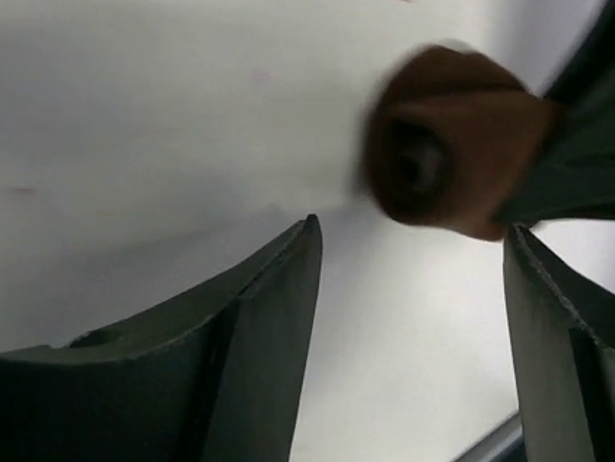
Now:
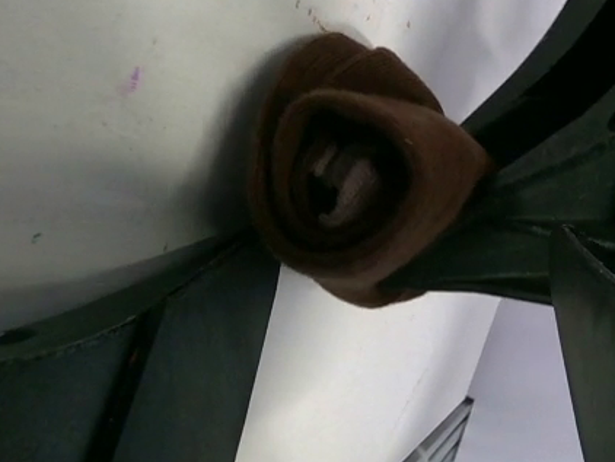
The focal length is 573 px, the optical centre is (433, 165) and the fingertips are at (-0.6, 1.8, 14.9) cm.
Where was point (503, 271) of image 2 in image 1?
[597, 198]
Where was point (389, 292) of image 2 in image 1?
[501, 227]
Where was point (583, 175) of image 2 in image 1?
out of view
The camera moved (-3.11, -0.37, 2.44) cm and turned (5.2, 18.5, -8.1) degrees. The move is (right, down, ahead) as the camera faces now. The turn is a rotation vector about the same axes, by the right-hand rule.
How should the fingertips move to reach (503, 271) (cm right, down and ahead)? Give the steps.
In image 1: (597, 198)
Lens distortion: small
Corrected for the turn = (597, 198) rotated by (-5.2, -18.5, 8.1) degrees = (399, 258)
Shift in x = 399 − 503 = -104 px
Pixels from centre = 399 − 433 = -34 px
Depth = (focal length × move right − pixels from centre × move ahead) / shift = (573 × (-3.11) − (-34) × 2.44) / (-104) = (-1782.03 − (-82.96)) / (-104) = -1699.07 / (-104) = 16.3 cm
Right of the camera = (x − centre x) × depth / focal length = (503 − 433) × 16.3 / 573 = 2.0 cm
Down from the camera = (y − centre y) × depth / focal length = (271 − 165) × 16.3 / 573 = 3.0 cm
From the fingertips = (right, down, depth) − fingertips = (2.0, 3.0, 16.3) − (-0.6, 1.8, 14.9) = (2.6, 1.2, 1.4) cm
Between the fingers? no
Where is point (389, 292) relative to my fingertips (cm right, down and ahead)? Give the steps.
In image 1: (501, 227)
Lens distortion: small
Corrected for the turn = (501, 227) rotated by (-5.2, -18.5, 8.1) degrees = (300, 278)
Shift in x = 300 − 389 = -89 px
Pixels from centre = 300 − 433 = -133 px
Depth = (focal length × move right − pixels from centre × move ahead) / shift = (573 × (-3.11) − (-133) × 2.44) / (-89) = (-1782.03 − (-324.52)) / (-89) = -1457.51 / (-89) = 16.4 cm
Right of the camera = (x − centre x) × depth / focal length = (389 − 433) × 16.4 / 573 = -1.3 cm
Down from the camera = (y − centre y) × depth / focal length = (292 − 165) × 16.4 / 573 = 3.6 cm
From the fingertips = (right, down, depth) − fingertips = (-1.3, 3.6, 16.4) − (-0.6, 1.8, 14.9) = (-0.7, 1.8, 1.5) cm
Between the fingers? no
